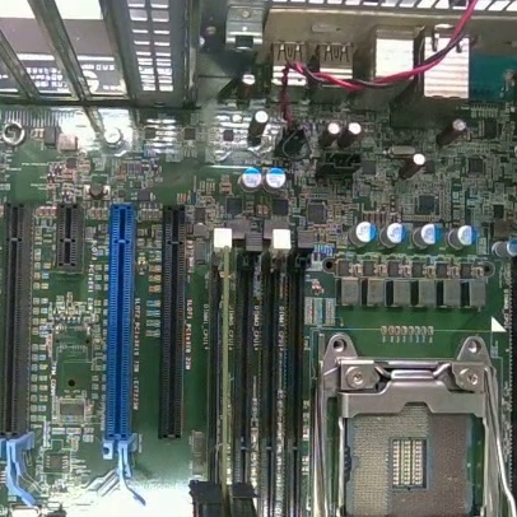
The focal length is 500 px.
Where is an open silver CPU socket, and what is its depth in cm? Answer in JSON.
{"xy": [409, 459], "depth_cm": 20.0}
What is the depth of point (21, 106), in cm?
20.3
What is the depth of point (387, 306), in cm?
20.4
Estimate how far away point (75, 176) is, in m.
0.203
